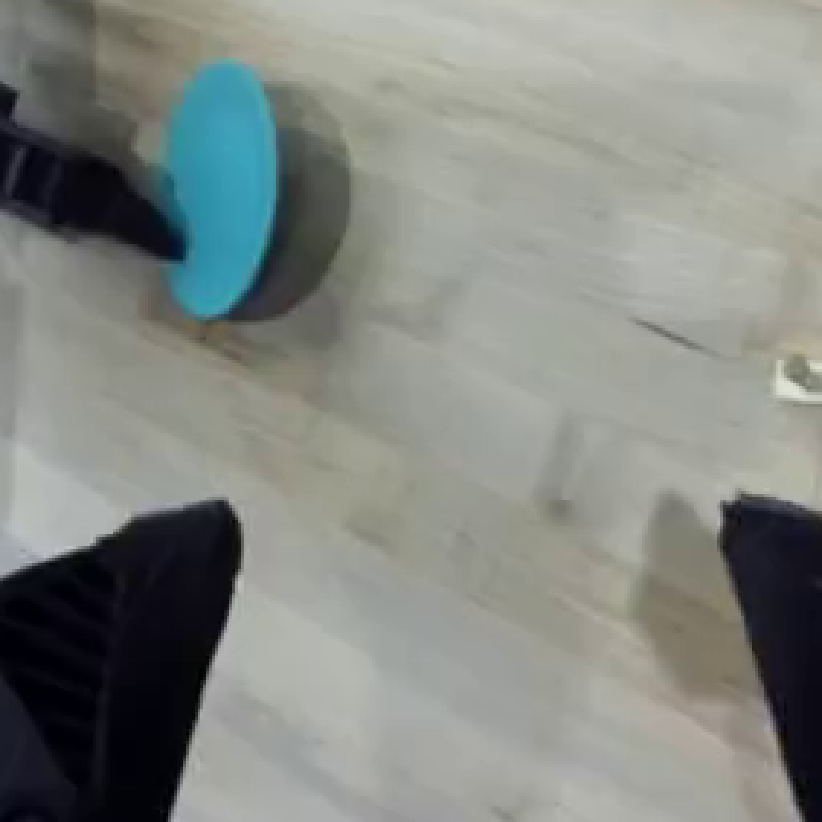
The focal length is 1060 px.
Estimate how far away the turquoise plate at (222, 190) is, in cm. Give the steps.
Real size ~ 11.7 cm
Edges: (217, 59), (217, 318)
Apparent size = 318 - 59 = 259 px
Distance from the camera = focal length * real size / apparent size = 1060 * 11.7 / 259 = 47.9 cm
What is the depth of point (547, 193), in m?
0.45
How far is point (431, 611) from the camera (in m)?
0.46
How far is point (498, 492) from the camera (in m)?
0.45
